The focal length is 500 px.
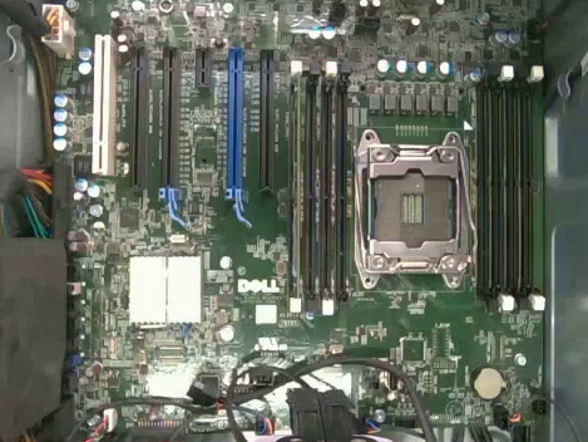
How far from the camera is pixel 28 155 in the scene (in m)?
0.29

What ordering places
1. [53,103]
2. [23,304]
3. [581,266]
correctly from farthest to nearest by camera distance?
[53,103], [581,266], [23,304]

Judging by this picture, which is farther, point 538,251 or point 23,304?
point 538,251

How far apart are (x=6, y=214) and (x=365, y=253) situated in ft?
0.68

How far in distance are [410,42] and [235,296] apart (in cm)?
20.5

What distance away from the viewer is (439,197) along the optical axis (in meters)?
0.33

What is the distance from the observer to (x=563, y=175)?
1.037 feet

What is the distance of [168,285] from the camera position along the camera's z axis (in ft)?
1.02

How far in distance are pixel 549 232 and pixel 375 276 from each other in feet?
0.40

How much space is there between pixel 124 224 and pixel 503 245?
248 mm

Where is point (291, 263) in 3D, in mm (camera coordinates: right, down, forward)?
(-2, 27, 320)

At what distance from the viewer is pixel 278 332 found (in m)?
0.32

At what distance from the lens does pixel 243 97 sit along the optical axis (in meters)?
0.32

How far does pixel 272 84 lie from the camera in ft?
1.05

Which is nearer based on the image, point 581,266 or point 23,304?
point 23,304

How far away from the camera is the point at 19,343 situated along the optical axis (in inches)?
9.28

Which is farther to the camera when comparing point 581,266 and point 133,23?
point 133,23

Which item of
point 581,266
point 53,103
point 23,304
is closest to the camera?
point 23,304

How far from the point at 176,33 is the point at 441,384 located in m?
0.29

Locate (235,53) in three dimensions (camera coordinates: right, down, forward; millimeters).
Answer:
(-38, -107, 316)

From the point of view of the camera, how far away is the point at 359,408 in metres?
0.32

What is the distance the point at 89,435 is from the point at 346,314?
0.588 ft

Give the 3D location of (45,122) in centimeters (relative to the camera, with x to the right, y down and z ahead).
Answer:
(-15.8, -6.3, 31.2)
